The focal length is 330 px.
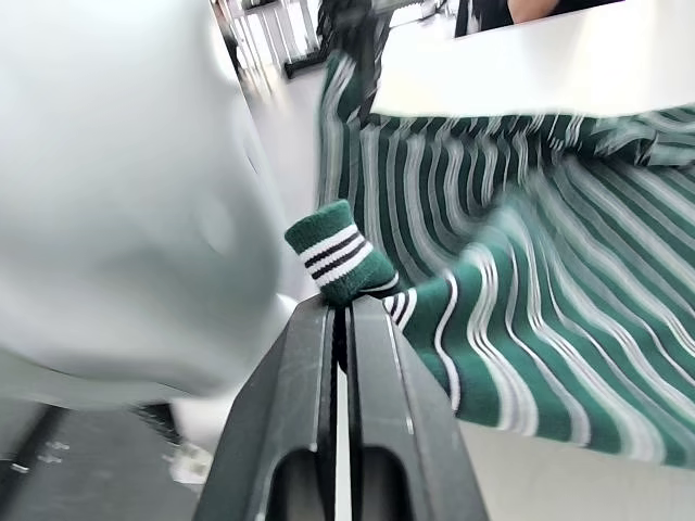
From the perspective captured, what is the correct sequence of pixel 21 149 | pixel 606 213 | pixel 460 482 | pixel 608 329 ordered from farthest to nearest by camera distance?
1. pixel 606 213
2. pixel 608 329
3. pixel 21 149
4. pixel 460 482

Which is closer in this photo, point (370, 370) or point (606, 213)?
point (370, 370)

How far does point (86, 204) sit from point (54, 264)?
19mm

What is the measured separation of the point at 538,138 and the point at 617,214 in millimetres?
102

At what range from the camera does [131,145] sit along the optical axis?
0.326ft

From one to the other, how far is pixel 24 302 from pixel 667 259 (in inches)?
11.83

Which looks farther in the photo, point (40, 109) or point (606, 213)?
point (606, 213)

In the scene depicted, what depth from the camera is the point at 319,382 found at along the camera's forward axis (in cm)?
6.2

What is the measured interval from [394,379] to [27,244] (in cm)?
10.1

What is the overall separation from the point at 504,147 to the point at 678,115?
148 millimetres

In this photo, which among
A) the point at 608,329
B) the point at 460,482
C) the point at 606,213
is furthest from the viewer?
the point at 606,213

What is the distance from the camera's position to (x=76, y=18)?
0.289 feet

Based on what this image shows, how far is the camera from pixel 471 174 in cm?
27.7

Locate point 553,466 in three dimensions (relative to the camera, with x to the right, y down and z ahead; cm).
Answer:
(8.9, 8.0, 14.0)

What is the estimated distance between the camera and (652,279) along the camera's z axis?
0.621ft

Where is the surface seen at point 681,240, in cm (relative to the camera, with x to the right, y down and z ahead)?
(20.7, -2.4, 20.1)

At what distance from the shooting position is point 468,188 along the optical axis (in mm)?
271

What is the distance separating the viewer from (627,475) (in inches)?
5.32

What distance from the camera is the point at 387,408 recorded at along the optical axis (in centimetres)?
5.8

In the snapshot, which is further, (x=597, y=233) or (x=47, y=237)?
(x=597, y=233)

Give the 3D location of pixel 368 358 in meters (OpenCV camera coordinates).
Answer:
(0.004, 0.015, 0.064)

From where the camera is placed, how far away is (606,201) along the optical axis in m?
0.24

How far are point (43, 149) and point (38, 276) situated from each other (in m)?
0.04
